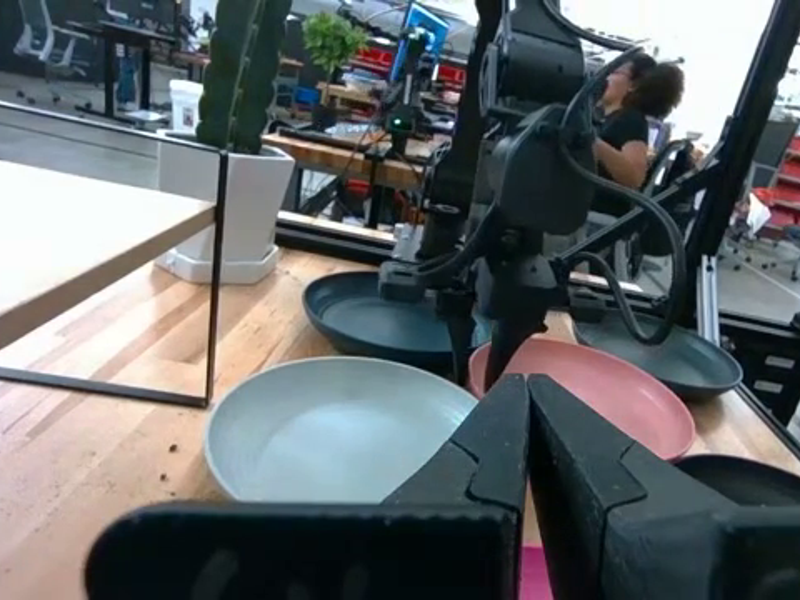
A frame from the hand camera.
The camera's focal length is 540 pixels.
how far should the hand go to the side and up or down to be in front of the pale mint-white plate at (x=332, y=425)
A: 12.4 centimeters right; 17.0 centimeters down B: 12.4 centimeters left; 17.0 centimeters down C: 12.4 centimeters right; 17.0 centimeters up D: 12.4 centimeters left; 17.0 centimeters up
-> B
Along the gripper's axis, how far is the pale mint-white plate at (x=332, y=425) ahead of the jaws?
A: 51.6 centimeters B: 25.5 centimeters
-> B
